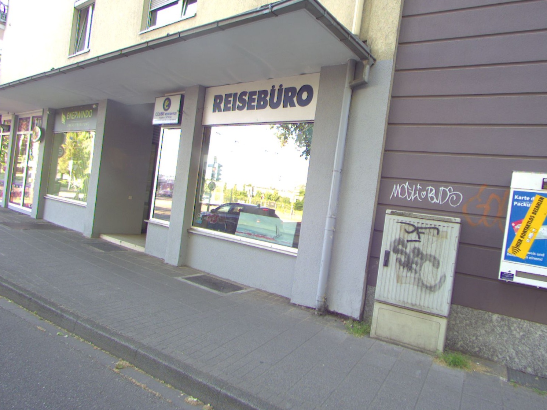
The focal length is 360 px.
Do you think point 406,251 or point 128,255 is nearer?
point 406,251

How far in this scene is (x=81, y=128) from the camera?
389 inches

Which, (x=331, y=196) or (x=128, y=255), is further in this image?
(x=128, y=255)

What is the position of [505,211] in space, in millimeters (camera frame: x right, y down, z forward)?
(2385, 69, 3585)

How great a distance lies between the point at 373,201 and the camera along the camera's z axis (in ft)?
13.9

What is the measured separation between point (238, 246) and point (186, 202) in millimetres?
1387

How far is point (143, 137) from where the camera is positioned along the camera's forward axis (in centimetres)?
949

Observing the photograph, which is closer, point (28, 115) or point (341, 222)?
point (341, 222)

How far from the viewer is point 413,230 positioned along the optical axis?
3747mm

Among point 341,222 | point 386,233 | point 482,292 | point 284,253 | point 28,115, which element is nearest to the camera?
point 482,292

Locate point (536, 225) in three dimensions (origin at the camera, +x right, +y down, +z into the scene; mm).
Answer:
(2476, 184, 3247)

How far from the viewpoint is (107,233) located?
8.99m

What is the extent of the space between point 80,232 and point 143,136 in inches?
112

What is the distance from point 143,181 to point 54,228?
2.64 metres

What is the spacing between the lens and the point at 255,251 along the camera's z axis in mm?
5629

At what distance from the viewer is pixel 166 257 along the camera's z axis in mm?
6788

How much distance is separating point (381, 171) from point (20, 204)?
40.8 feet

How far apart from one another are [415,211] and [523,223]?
1.06 meters

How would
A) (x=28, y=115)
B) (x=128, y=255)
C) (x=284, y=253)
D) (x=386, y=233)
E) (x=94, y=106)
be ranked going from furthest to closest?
(x=28, y=115) → (x=94, y=106) → (x=128, y=255) → (x=284, y=253) → (x=386, y=233)

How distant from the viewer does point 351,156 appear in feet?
14.8

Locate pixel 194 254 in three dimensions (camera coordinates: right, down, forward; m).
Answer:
(-1.40, 0.85, 6.55)

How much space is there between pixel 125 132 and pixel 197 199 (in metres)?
3.65

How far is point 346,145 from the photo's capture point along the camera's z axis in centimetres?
453
